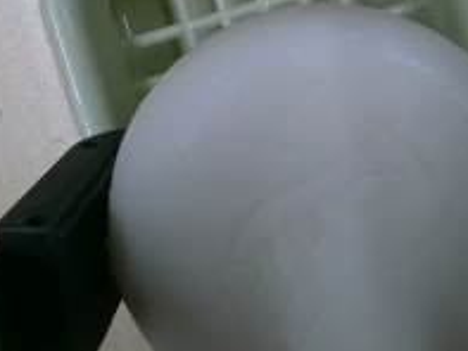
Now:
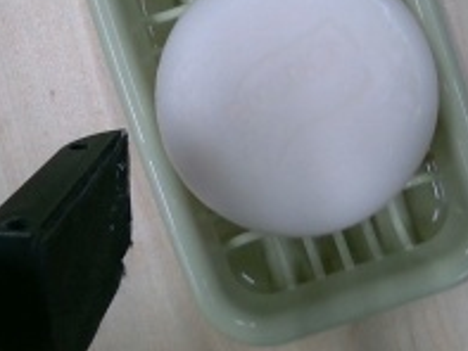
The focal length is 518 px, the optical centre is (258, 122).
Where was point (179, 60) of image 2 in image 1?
[166, 135]
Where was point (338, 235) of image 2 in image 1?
hidden
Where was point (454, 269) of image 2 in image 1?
out of view
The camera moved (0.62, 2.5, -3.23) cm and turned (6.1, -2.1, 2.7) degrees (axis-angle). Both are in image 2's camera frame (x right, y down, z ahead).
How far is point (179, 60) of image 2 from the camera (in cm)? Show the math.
In image 1: (166, 135)
Lens distortion: small
Corrected for the turn = (166, 135) rotated by (-6.1, 2.1, -2.7) degrees = (187, 194)
Parallax in y = 194 - 60 = 134 px
Pixels from centre = 194 - 122 = 72 px
Depth = (focal length * move down - pixels from centre * move ahead) / parallax = (518 * 2.5 - 72 * (-3.23)) / 134 = (1295 - (-232.56)) / 134 = 1527.56 / 134 = 11.4 cm
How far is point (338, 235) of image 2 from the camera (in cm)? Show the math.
In image 1: hidden, so can't triangulate
Depth ~ 15.0 cm
